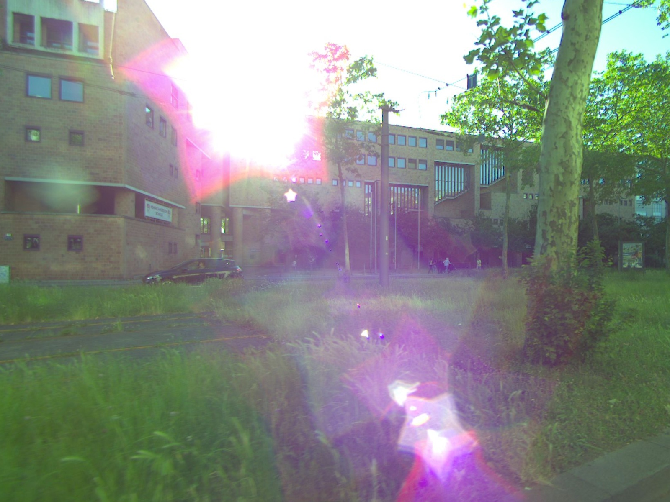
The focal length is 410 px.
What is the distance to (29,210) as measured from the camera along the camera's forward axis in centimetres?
2601

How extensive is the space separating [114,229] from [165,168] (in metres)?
9.36

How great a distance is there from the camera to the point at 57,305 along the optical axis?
9780 millimetres

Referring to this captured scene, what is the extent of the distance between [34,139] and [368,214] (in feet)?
104

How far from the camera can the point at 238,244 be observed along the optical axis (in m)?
54.6

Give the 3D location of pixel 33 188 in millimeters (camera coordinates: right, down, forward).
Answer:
(-20553, -4122, 28137)

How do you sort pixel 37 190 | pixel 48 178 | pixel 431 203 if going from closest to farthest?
pixel 48 178 < pixel 37 190 < pixel 431 203

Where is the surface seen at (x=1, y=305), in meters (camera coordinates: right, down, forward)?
(-7.53, 1.18, 9.28)

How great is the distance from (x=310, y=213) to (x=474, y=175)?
120 feet

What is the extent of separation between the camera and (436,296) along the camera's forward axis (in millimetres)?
12851

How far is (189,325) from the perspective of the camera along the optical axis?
27.3 ft

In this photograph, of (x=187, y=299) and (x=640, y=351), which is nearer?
(x=640, y=351)

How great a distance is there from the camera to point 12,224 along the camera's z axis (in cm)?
2573

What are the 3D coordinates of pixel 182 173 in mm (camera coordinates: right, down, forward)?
(-14625, -7187, 39681)

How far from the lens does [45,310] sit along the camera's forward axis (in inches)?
375

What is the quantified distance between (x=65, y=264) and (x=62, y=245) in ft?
3.92

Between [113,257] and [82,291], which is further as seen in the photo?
[113,257]

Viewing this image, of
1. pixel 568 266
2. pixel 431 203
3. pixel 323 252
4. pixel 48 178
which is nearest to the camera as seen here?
pixel 568 266

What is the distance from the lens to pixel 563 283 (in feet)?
14.2

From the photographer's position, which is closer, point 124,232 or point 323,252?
point 124,232

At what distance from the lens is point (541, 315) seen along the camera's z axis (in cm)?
439

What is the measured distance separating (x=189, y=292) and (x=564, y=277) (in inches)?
420

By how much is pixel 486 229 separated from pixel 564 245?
48.2 meters
